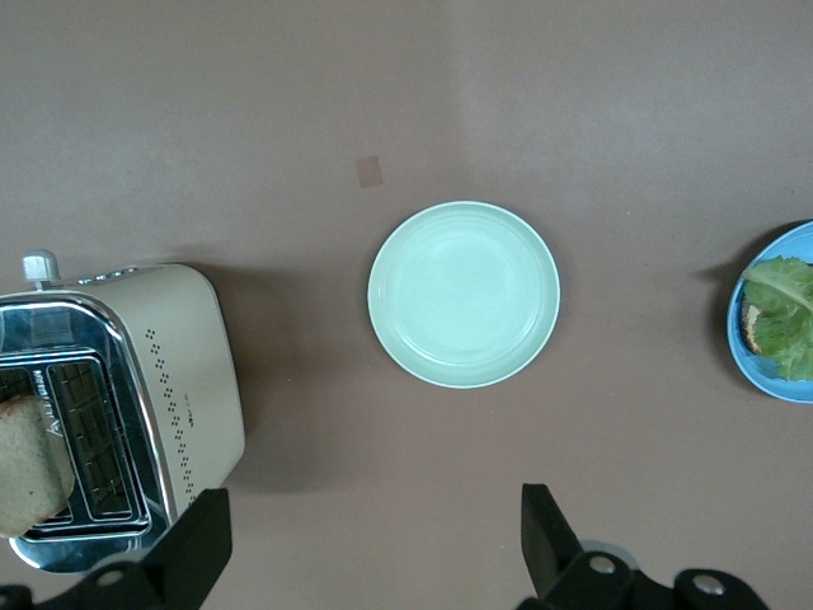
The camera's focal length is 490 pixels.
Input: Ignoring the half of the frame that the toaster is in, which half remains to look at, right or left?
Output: right
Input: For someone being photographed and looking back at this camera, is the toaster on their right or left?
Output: right
